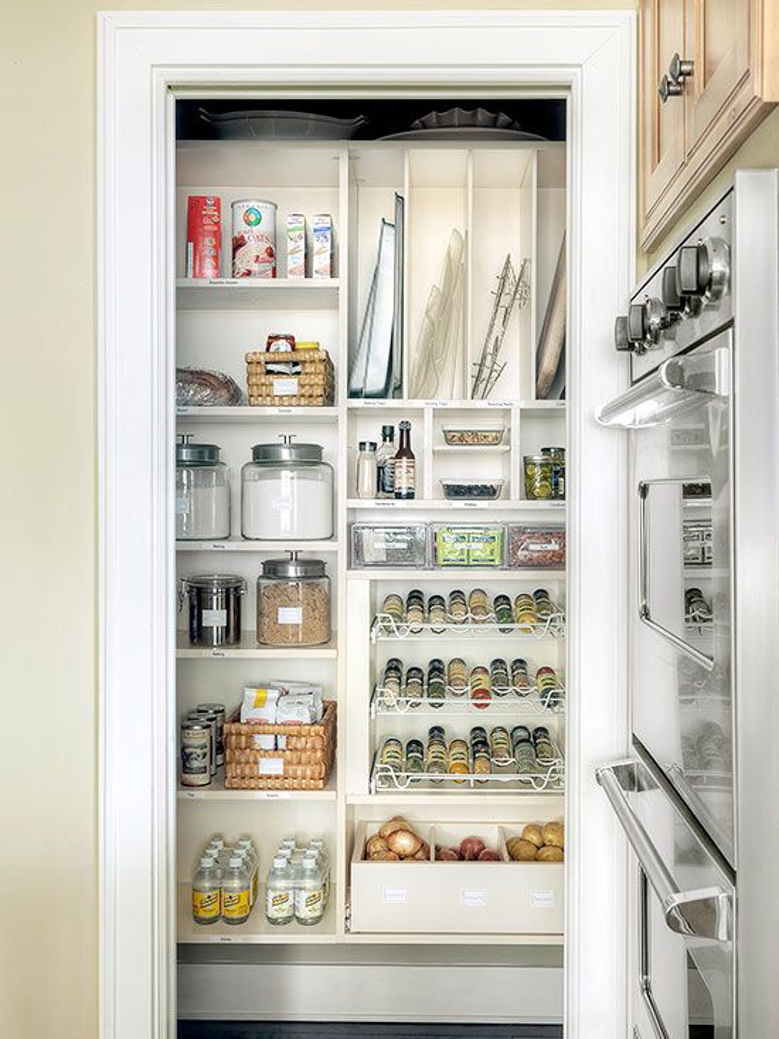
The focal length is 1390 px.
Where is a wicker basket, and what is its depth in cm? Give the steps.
Position in the image: (281, 763)
Edge pixels: (225, 761), (334, 747)
Apparent size = √((334 - 225)² + (761 - 747)²) = 110 px
True size ≈ 24.3 cm
Depth = focal length × true size / apparent size = 1390 × 24.3 / 110 = 307.1 cm
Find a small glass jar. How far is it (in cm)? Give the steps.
Position in the image: (201, 492)
Edge pixels: (197, 444), (204, 540)
Apparent size = √((204 - 197)² + (540 - 444)²) = 96 px
True size ≈ 21.8 cm
Depth = focal length × true size / apparent size = 1390 × 21.8 / 96 = 315.6 cm
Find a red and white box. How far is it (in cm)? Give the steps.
Position in the image: (204, 236)
Edge pixels: (203, 277), (204, 194)
Apparent size = √((204 - 203)² + (277 - 194)²) = 83 px
True size ≈ 18.5 cm
Depth = focal length × true size / apparent size = 1390 × 18.5 / 83 = 309.8 cm
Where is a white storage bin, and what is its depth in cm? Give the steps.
Position in the image: (456, 888)
Edge pixels: (351, 882), (561, 893)
Apparent size = √((561 - 351)² + (893 - 882)²) = 210 px
True size ≈ 45.8 cm
Depth = focal length × true size / apparent size = 1390 × 45.8 / 210 = 303.2 cm
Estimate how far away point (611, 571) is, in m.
2.37
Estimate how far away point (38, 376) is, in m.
2.38
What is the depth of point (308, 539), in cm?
310.9
